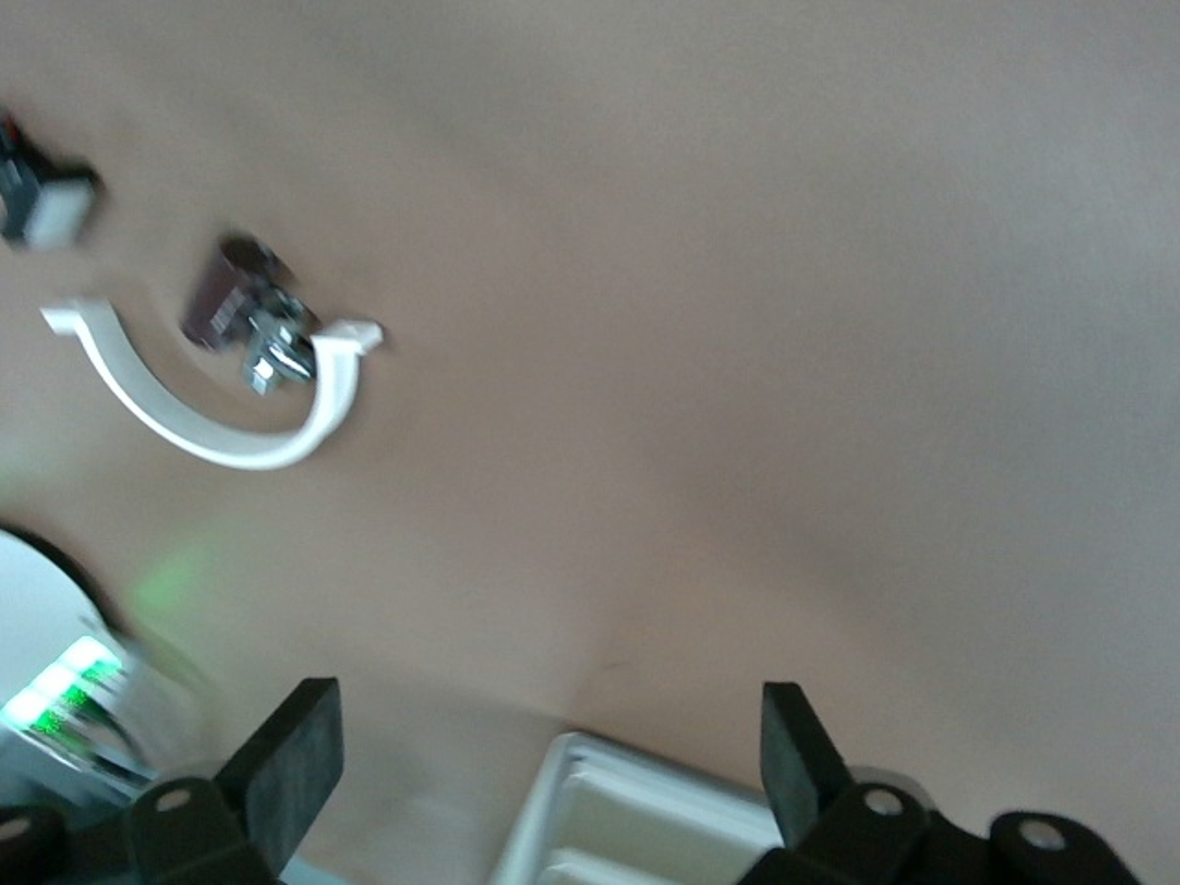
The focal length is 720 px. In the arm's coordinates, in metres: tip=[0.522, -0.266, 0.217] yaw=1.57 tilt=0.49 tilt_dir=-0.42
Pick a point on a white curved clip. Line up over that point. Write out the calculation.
White curved clip: at (83, 318)
Where the gripper would land: (667, 346)
Error right in the image ≈ -0.328 m
Error up in the image ≈ 0.005 m
Image right, in the arm's axes = (cos(yaw), sin(yaw)) = (cos(1.57), sin(1.57)) = (0.001, 1.000)
Image up, in the arm's axes = (-sin(yaw), cos(yaw)) = (-1.000, 0.001)
Move = error right * image right + error up * image up = -0.328 * (0.001, 1.000) + 0.005 * (-1.000, 0.001) = (-0.005, -0.328) m
Goal = tip + move = (0.522, -0.266) + (-0.005, -0.328) = (0.517, -0.594) m
Length of the move = sqrt((-0.005)^2 + (-0.328)^2) = 0.328 m
Already lined up (within 0.02 m)? 0.328 >= 0.02, so no
